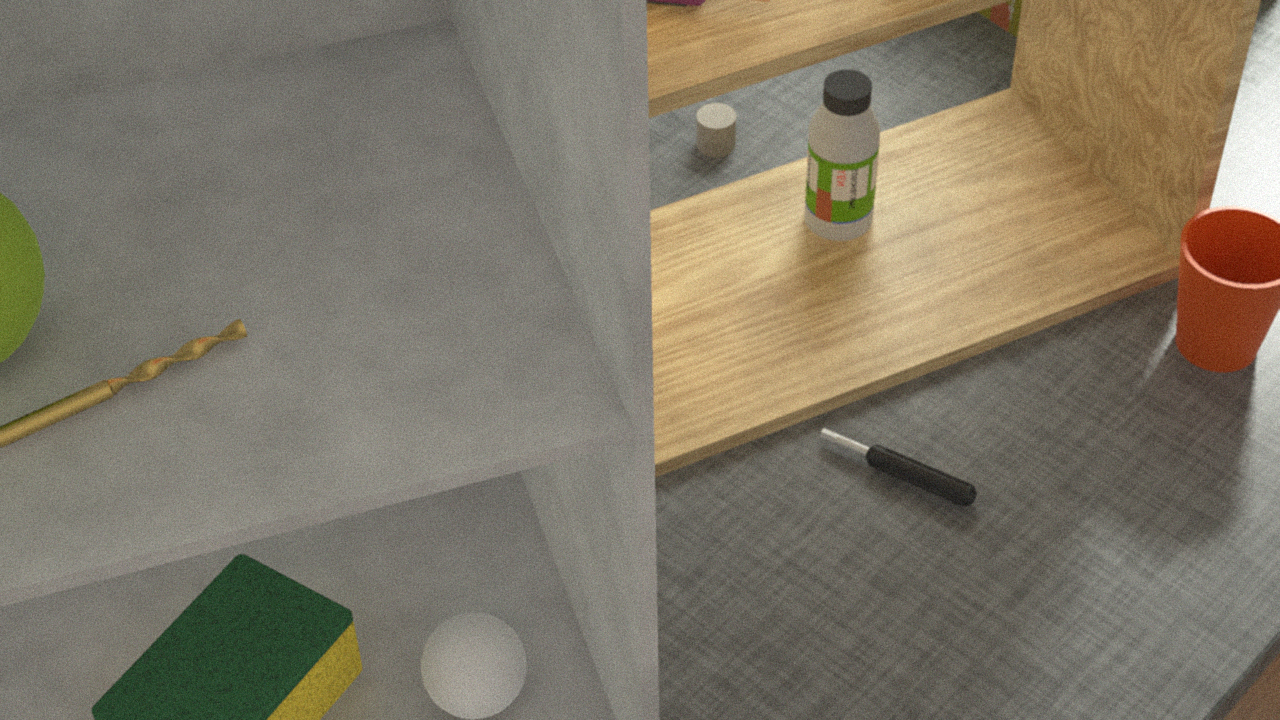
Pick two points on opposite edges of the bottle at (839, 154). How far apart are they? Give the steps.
True size ~ 4.3 cm
Edges: (808, 152), (877, 157)
Size in pixels = sqrt((877 - 808)**2 + (157 - 152)**2) = 69 px
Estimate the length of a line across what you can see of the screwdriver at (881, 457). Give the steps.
True size ~ 10.0 cm
Edges: (821, 432), (975, 498)
Size in pixels = sqrt((975 - 821)**2 + (498 - 432)**2) = 168 px
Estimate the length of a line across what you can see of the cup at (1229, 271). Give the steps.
True size ~ 10.1 cm
Edges: (1224, 371), (1233, 206)
Size in pixels = sqrt((1233 - 1224)**2 + (371 - 206)**2) = 165 px
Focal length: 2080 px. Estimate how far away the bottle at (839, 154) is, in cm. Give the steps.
Depth = focal length * true size / size in pixels = 2080 * 4.3 / 69 = 129.6 cm
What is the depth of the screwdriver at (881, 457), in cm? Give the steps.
Depth = focal length * true size / size in pixels = 2080 * 10.0 / 168 = 123.8 cm
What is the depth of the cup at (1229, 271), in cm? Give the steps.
Depth = focal length * true size / size in pixels = 2080 * 10.1 / 165 = 127.3 cm
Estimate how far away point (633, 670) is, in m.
0.78
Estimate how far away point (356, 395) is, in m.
0.68
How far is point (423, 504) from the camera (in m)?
0.93
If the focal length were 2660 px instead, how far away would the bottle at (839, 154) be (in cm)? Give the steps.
Depth = focal length * true size / size in pixels = 2660 * 4.3 / 69 = 165.8 cm
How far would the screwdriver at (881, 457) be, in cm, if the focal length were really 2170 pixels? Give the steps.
Depth = focal length * true size / size in pixels = 2170 * 10.0 / 168 = 129.2 cm
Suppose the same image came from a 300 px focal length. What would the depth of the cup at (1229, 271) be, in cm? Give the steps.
Depth = focal length * true size / size in pixels = 300 * 10.1 / 165 = 18.4 cm
